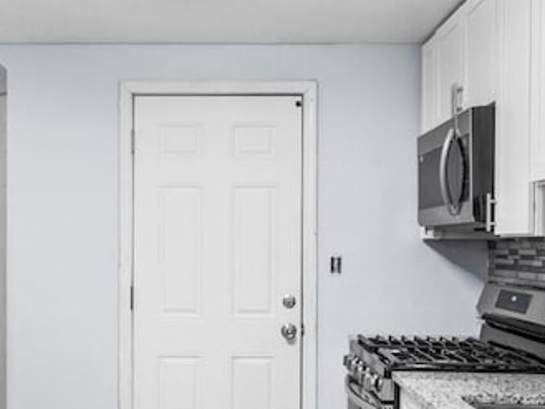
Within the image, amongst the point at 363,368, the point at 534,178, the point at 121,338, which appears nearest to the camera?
the point at 534,178

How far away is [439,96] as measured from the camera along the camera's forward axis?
3325 millimetres

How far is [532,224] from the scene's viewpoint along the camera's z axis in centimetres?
235

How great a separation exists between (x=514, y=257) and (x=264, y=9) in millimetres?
1558

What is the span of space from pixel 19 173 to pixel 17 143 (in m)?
0.14

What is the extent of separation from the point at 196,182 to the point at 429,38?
1292 millimetres

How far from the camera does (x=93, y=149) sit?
3.53m

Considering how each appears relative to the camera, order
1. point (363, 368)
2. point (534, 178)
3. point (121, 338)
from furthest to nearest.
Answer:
point (121, 338), point (363, 368), point (534, 178)

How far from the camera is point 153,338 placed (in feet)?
11.5

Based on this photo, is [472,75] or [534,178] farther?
[472,75]

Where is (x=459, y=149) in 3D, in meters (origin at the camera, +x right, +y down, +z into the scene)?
(0.69, -0.20, 2.78)

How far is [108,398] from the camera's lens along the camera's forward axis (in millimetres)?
3465

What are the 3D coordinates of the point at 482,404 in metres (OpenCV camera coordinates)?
(0.62, 0.59, 2.16)

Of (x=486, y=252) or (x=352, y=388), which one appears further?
(x=486, y=252)

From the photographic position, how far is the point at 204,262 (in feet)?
11.7

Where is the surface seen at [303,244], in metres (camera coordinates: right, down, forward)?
(0.15, 0.20, 3.59)

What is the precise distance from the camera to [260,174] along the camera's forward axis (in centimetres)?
362

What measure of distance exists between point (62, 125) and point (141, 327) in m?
1.06

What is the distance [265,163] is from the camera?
3619mm

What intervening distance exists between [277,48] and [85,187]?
116 centimetres

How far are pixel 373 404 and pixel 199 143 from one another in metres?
1.59

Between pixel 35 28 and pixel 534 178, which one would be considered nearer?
pixel 534 178

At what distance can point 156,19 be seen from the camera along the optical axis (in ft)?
10.6
